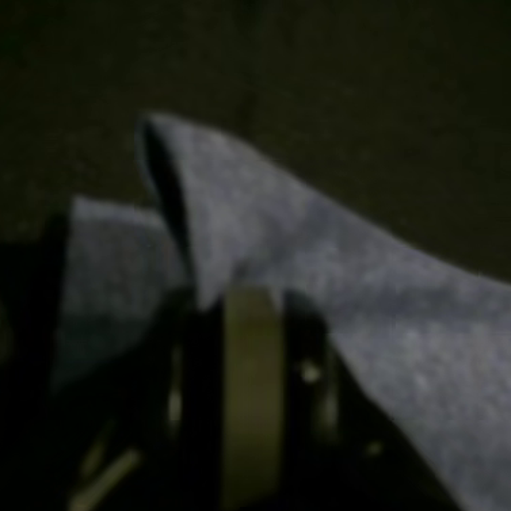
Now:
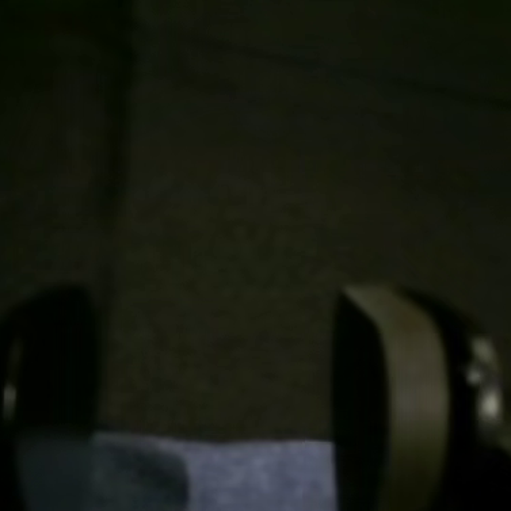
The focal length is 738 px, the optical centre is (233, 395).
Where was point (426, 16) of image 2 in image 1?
out of view
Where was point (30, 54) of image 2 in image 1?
out of view
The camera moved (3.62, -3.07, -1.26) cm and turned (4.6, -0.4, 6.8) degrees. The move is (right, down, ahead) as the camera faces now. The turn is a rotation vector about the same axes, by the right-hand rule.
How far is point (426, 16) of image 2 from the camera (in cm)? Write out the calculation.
In image 1: out of view, so can't triangulate
Depth ≈ 32.9 cm
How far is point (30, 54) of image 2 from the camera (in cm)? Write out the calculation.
In image 1: out of view, so can't triangulate
Depth ≈ 25.2 cm
